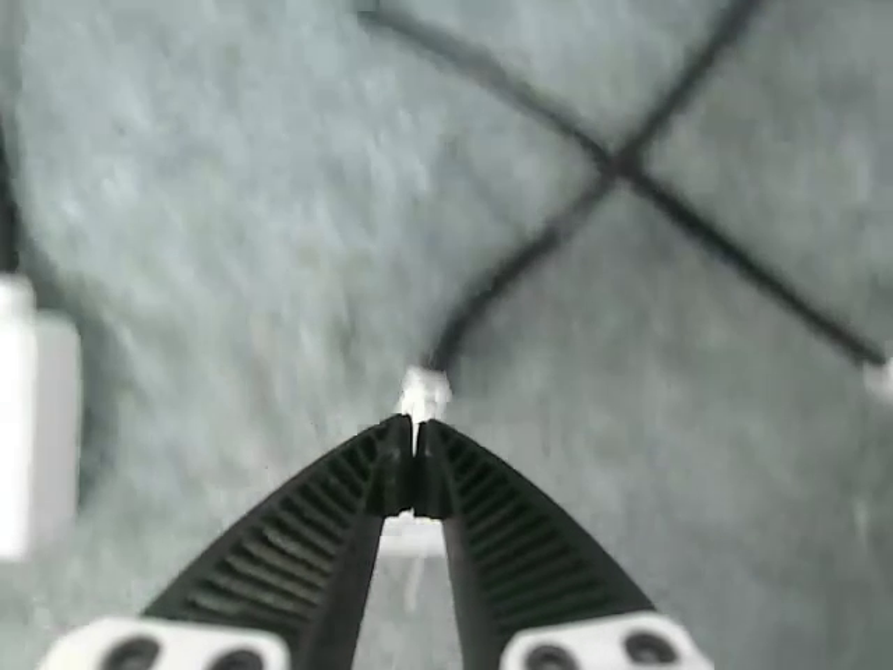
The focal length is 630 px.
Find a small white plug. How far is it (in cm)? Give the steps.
Position in the image: (38, 342)
Endpoints: (40, 313), (40, 546)
Apparent size = 546 - 313 = 233 px
True size ~ 5.3 cm
Distance = focal length * true size / apparent size = 630 * 5.3 / 233 = 14.3 cm
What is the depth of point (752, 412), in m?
0.146
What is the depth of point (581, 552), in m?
0.091
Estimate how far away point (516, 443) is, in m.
0.150
